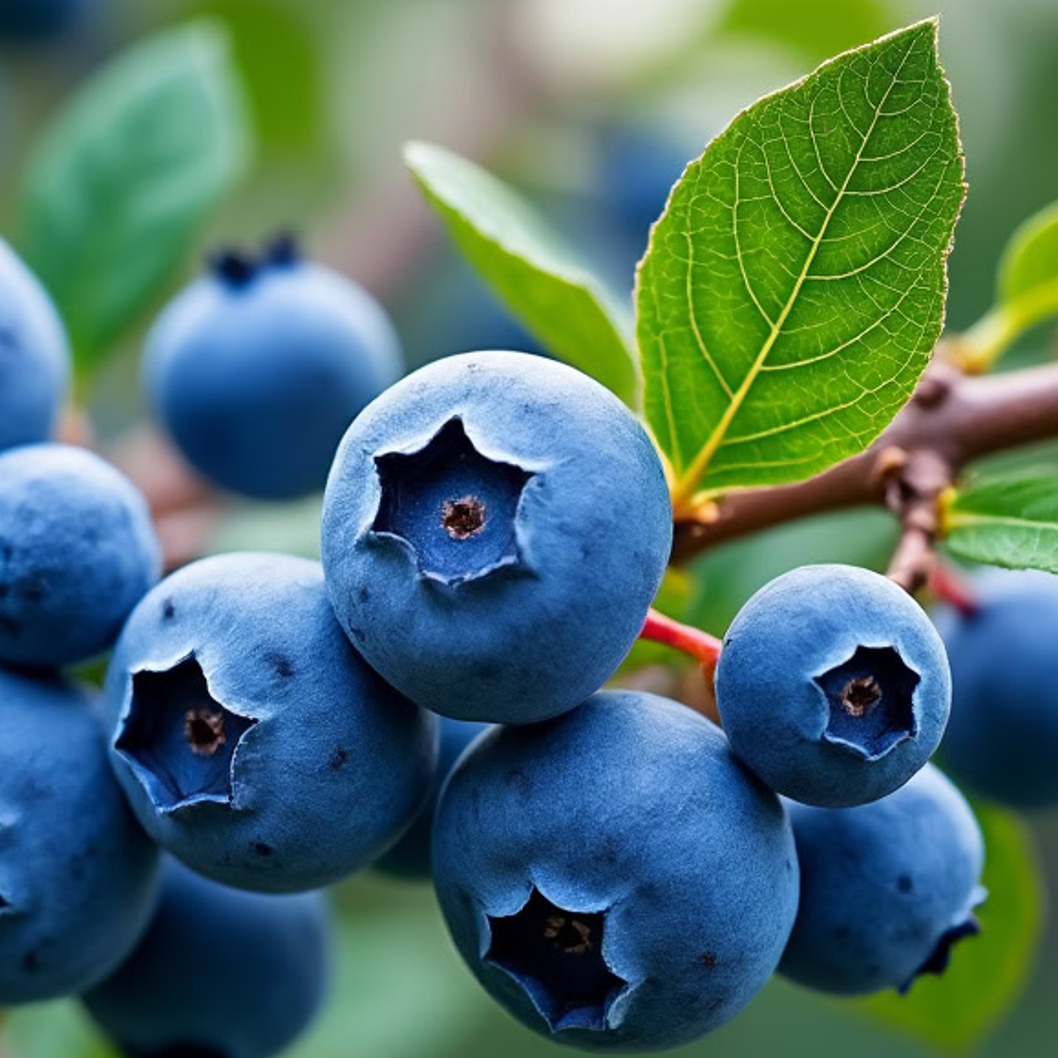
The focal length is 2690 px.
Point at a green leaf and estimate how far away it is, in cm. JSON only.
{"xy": [803, 273], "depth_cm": 10.6}
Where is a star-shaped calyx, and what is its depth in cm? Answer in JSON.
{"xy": [450, 507], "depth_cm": 10.0}
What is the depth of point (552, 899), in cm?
10.1
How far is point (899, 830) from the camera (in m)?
0.110
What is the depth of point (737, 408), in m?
0.111
